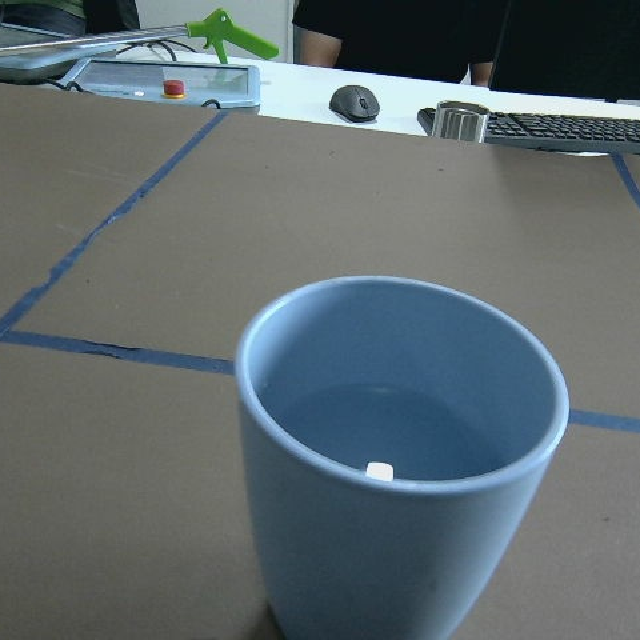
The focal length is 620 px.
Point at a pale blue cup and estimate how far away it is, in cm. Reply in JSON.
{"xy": [399, 374], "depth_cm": 19.2}
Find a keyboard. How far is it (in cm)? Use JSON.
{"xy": [574, 134], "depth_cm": 97.2}
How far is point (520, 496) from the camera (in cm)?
13.2
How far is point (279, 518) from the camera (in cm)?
13.9
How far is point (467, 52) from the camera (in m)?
1.404
